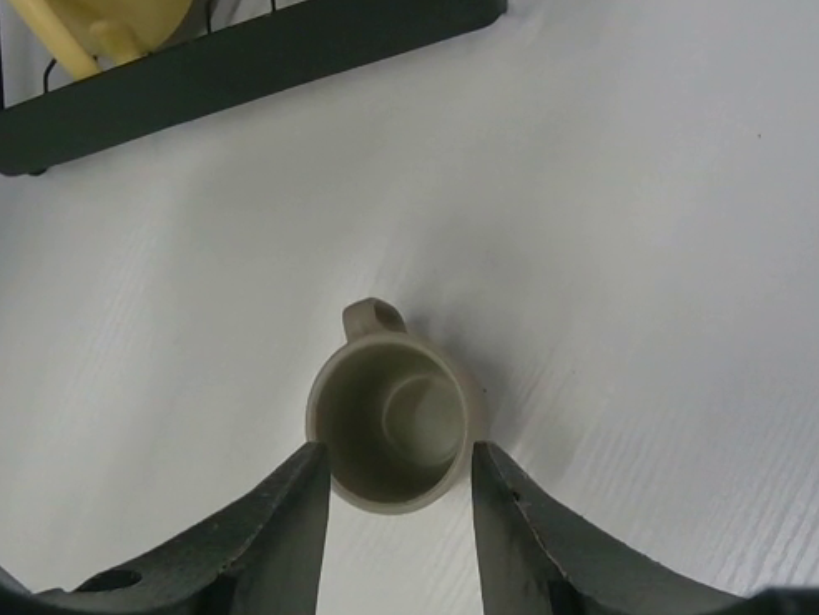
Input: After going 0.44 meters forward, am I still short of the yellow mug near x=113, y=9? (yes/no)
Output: no
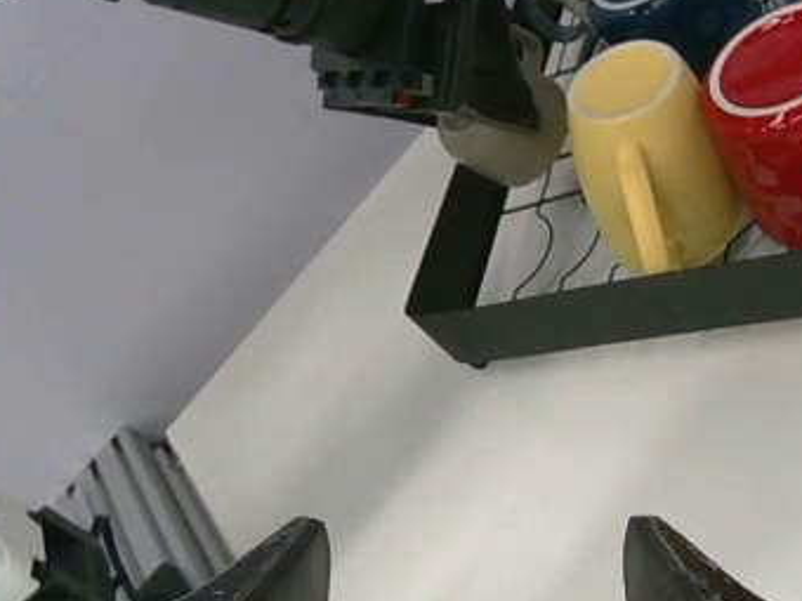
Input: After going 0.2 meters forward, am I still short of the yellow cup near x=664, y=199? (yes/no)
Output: yes
